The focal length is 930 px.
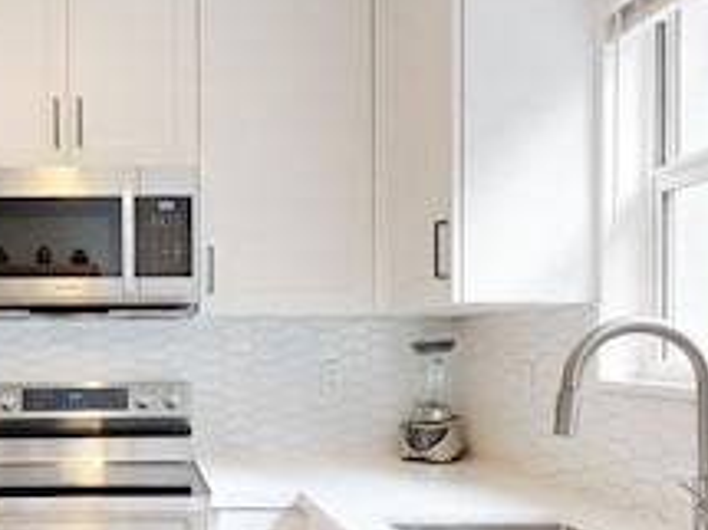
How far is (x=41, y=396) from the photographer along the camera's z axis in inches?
104

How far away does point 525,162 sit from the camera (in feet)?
7.40

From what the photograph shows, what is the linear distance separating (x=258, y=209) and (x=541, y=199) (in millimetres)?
773

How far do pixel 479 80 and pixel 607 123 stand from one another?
0.93 ft

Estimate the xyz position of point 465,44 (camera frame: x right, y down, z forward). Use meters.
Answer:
(0.22, -0.48, 2.25)

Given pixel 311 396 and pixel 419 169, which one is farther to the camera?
pixel 311 396

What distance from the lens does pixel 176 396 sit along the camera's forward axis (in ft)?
9.07

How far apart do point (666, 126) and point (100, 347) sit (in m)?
1.56

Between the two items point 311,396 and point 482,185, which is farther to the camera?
point 311,396

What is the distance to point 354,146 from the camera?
2729 mm

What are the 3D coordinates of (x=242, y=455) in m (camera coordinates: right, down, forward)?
(-0.34, 0.58, 2.82)

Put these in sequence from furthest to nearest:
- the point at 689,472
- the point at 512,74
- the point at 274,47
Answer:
1. the point at 274,47
2. the point at 512,74
3. the point at 689,472

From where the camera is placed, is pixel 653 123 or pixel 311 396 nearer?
pixel 653 123

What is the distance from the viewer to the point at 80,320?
2.72 meters

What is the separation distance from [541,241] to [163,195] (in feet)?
3.06

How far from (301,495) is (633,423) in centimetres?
72

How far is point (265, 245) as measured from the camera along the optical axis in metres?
2.66

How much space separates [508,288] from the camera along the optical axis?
2236 mm

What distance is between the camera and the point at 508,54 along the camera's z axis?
7.45 ft

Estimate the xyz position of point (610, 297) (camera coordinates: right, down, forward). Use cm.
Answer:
(52, 8, 224)

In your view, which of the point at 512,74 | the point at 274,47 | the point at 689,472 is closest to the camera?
the point at 689,472

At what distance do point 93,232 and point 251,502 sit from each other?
0.82 metres

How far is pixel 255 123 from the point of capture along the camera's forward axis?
2665mm
